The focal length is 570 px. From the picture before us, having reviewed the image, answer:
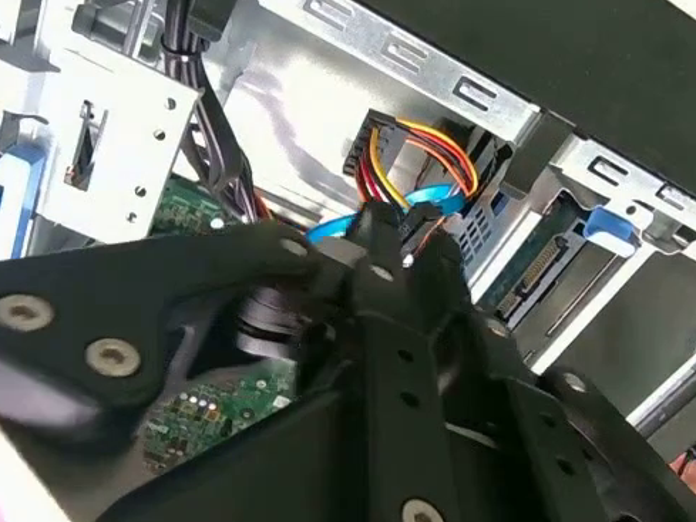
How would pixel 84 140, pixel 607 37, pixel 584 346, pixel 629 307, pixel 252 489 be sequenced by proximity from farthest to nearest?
pixel 584 346
pixel 629 307
pixel 84 140
pixel 607 37
pixel 252 489

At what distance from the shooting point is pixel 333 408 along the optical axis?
8.3cm

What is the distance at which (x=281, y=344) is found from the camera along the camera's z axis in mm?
107

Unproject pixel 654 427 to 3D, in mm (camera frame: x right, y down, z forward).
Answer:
(118, 64, 211)

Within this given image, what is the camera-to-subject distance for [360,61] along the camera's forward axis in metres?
0.312

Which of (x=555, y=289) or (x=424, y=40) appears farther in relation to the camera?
(x=555, y=289)

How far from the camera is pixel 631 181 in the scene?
0.538ft

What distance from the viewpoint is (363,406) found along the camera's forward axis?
78 mm

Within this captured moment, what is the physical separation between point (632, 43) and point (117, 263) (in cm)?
13.1

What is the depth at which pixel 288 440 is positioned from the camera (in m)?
0.074

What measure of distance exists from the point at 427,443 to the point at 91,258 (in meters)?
0.055

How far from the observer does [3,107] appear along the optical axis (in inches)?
6.28

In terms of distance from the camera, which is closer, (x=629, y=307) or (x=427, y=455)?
(x=427, y=455)

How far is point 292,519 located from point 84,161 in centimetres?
14.5

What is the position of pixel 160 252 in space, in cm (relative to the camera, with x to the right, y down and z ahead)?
(-3.0, -0.1, 9.2)

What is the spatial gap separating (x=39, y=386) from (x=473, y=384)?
0.075m

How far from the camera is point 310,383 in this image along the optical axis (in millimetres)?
106

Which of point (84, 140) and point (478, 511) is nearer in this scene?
point (478, 511)

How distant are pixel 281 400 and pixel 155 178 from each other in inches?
10.98

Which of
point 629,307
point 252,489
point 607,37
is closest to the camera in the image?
point 252,489

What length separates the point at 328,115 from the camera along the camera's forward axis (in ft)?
1.078

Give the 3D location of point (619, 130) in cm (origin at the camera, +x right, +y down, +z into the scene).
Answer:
(7.4, -3.6, 15.2)

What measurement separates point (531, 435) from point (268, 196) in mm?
288
